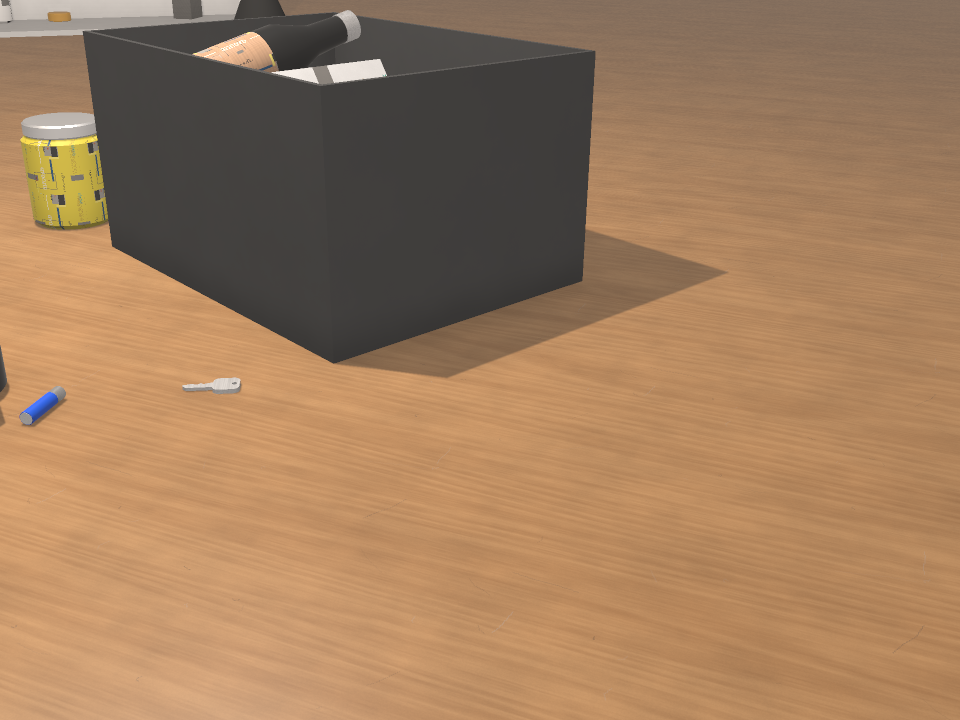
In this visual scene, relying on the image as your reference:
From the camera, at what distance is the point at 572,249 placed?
39.51 inches

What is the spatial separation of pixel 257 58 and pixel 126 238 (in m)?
0.232

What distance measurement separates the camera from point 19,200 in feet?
4.144

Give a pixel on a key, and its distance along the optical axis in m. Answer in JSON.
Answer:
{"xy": [217, 386], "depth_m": 0.792}

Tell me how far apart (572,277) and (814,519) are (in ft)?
1.416

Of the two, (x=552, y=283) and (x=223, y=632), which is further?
(x=552, y=283)

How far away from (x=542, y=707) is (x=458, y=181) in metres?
0.497

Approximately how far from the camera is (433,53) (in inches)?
42.97

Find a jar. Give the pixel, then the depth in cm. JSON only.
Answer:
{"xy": [64, 170], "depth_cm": 112.7}

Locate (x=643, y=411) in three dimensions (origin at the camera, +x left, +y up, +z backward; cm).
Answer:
(-12.1, -3.8, -77.2)

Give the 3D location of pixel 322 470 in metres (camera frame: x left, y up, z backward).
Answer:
(0.104, -0.073, -0.687)

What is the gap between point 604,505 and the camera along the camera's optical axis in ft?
2.141

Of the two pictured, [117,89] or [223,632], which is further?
[117,89]

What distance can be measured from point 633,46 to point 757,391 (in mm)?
1987

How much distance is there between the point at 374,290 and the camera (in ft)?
2.779

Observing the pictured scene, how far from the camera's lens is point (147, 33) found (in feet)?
3.466

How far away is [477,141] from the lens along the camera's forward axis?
0.874 m

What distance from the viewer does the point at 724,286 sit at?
102.1 cm

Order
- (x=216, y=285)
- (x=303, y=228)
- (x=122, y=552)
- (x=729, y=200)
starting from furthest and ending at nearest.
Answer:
(x=729, y=200) → (x=216, y=285) → (x=303, y=228) → (x=122, y=552)
